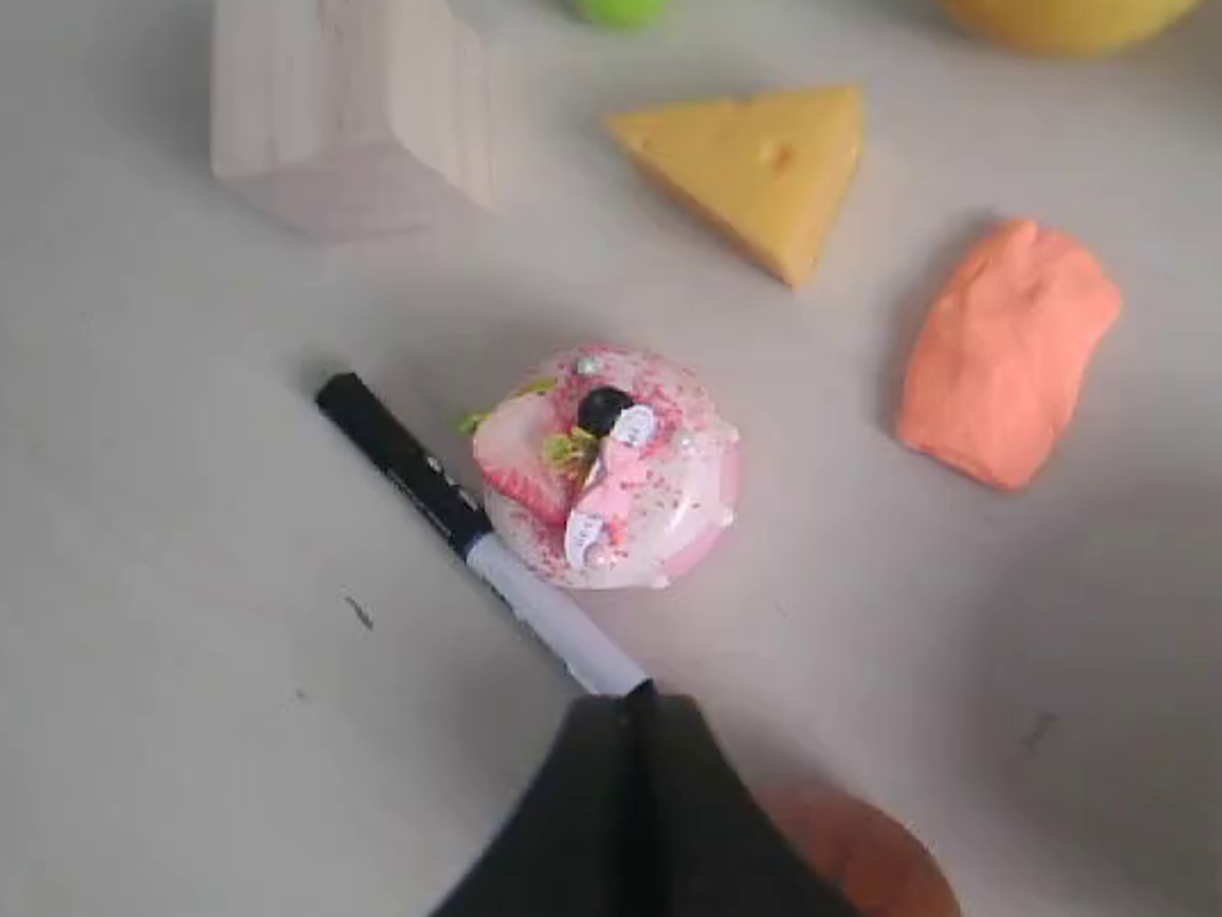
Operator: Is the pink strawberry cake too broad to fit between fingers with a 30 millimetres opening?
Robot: Yes
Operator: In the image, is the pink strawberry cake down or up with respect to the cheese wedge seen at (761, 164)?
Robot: Down
